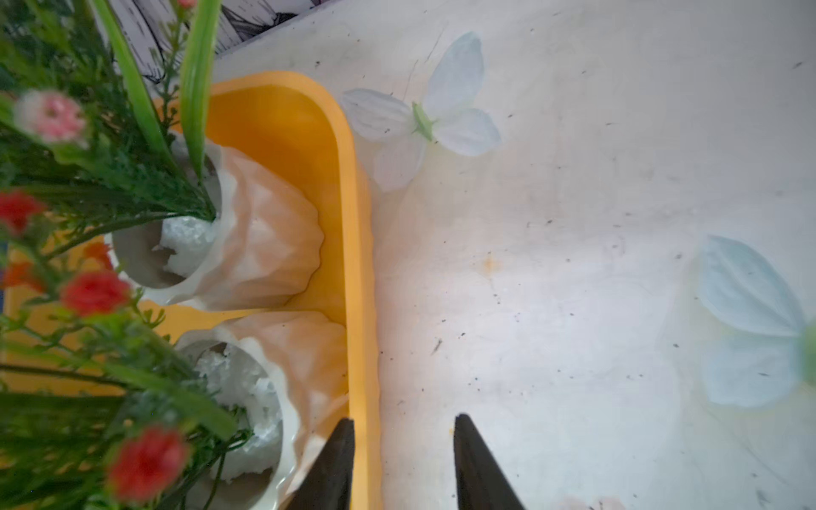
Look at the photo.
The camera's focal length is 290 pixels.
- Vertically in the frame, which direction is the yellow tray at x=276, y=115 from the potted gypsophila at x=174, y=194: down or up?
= up
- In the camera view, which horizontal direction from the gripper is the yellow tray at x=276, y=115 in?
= left
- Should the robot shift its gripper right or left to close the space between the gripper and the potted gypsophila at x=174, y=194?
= left
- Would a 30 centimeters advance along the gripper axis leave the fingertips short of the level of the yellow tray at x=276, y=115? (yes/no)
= no
